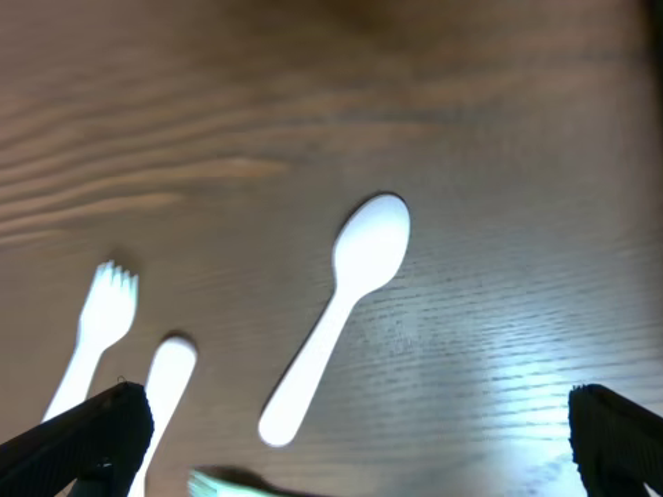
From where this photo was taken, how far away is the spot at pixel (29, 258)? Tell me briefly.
Depth: 26.7 cm.
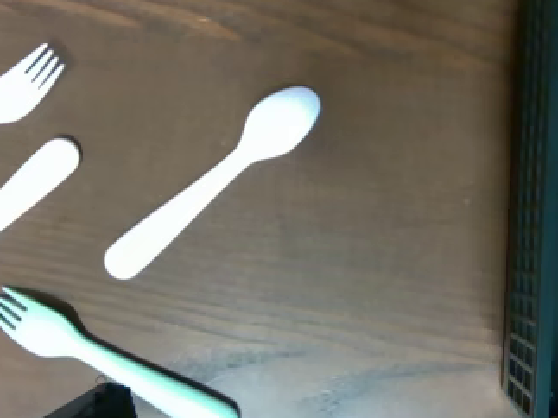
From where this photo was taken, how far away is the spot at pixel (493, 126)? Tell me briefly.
Depth: 33.5 cm.
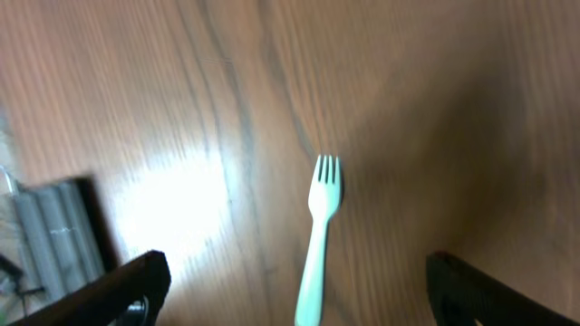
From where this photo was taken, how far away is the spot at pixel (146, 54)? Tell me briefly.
Depth: 25.8 cm.
